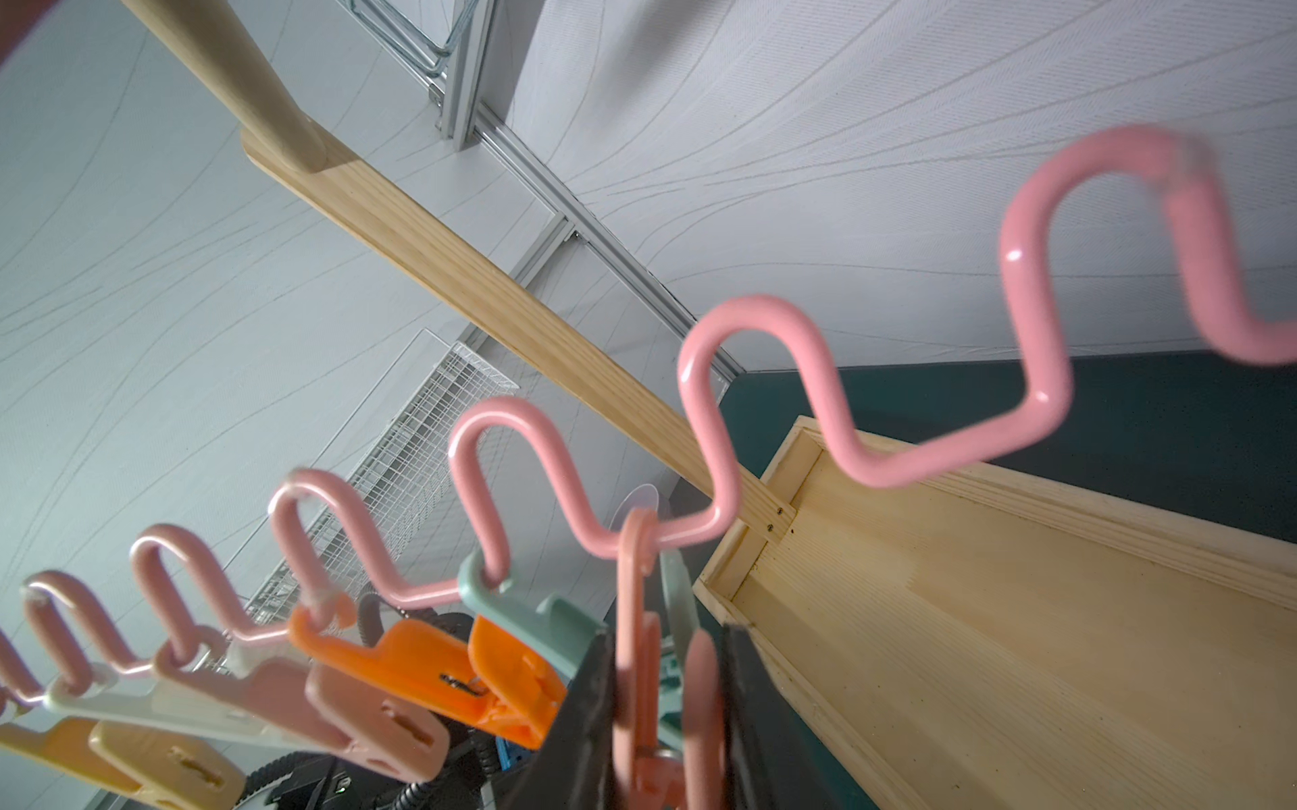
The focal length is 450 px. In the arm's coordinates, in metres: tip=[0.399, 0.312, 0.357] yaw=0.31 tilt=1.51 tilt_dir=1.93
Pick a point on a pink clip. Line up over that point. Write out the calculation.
Pink clip: pixel (634, 673)
Where the gripper would land: (665, 655)
Gap right in the picture ≈ 0.002 m
Gap up in the picture ≈ -0.008 m
Picture right, in the arm's axes = (cos(yaw), sin(yaw)) = (cos(0.31), sin(0.31)) = (0.952, 0.305)
Picture up, in the arm's axes = (-sin(yaw), cos(yaw)) = (-0.305, 0.952)
Move = gap right · picture right + gap up · picture up = 0.002 · (0.952, 0.305) + (-0.008) · (-0.305, 0.952) = (0.004, -0.007) m
Target = tip + move = (0.399, 0.312) + (0.004, -0.007) = (0.403, 0.305) m
Distance to move = √(0.004² + (-0.007)²) = 0.008 m
Lined up already (within 0.02 m)? 0.008 < 0.02, so yes
